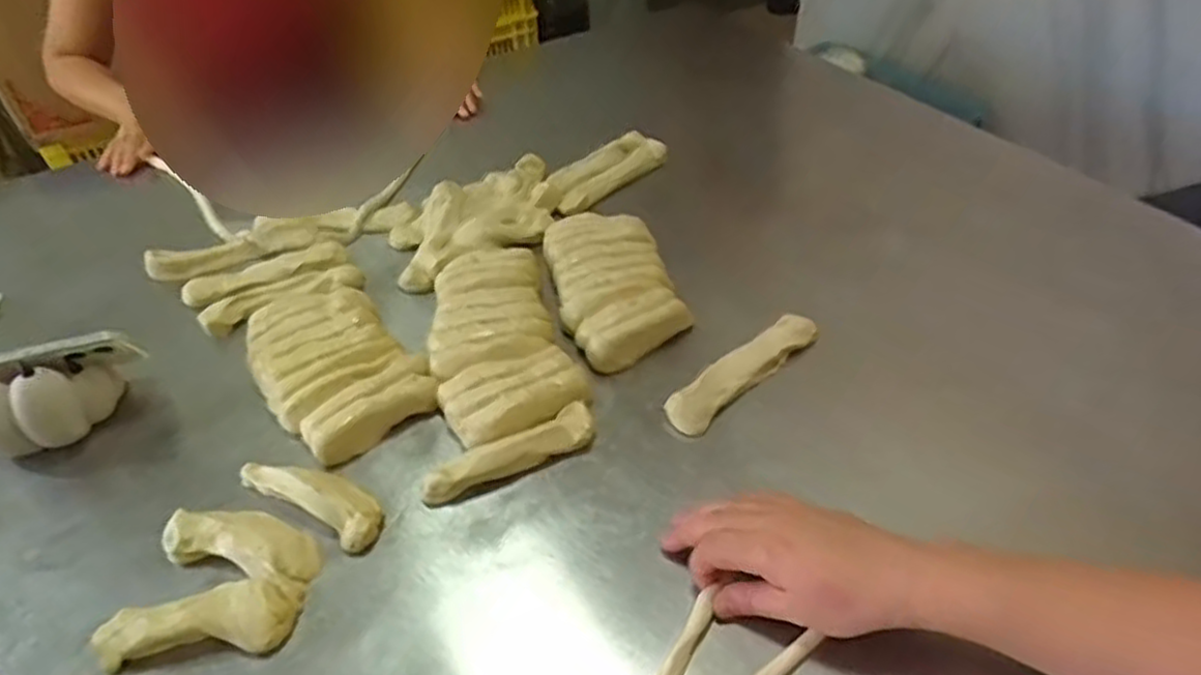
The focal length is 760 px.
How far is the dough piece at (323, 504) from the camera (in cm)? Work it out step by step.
Opposite edges: (246, 463), (372, 545)
Real size ≈ 12.2 cm
Size in the image = sqrt((372 - 246)^2 + (545 - 463)^2) = 150 px
Depth = focal length * real size / size in the image = 760 * 12.2 / 150 = 61.8 cm
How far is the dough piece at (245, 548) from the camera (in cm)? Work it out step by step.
Opposite edges: (166, 522), (322, 567)
Real size ≈ 12.4 cm
Size in the image = sqrt((322 - 166)^2 + (567 - 522)^2) = 162 px
Depth = focal length * real size / size in the image = 760 * 12.4 / 162 = 58.2 cm
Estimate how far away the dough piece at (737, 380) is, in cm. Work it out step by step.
Opposite edges: (672, 426), (804, 317)
Real size ≈ 16.0 cm
Size in the image = sqrt((804 - 672)^2 + (426 - 317)^2) = 171 px
Depth = focal length * real size / size in the image = 760 * 16.0 / 171 = 71.1 cm
